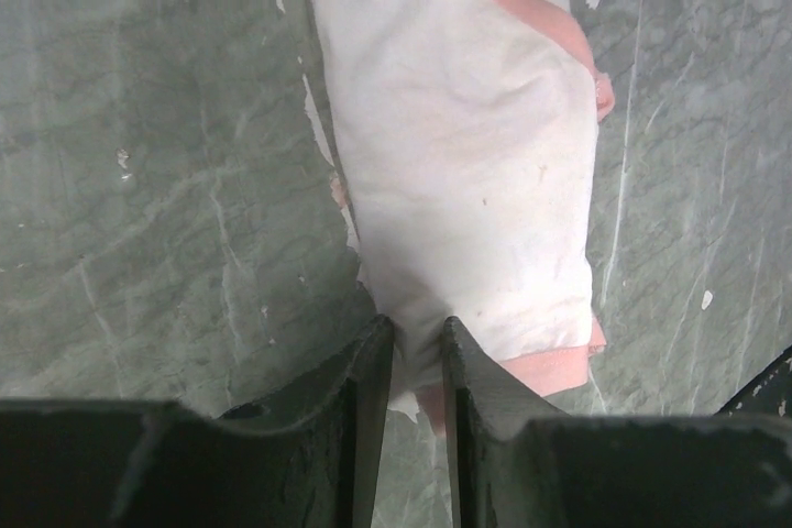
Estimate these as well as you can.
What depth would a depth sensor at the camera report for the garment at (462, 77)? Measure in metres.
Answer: 0.138 meters.
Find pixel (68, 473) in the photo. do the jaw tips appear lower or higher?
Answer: Higher.
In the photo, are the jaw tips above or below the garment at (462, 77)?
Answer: Below.
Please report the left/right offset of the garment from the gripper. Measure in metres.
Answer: Right: 0.014 meters.
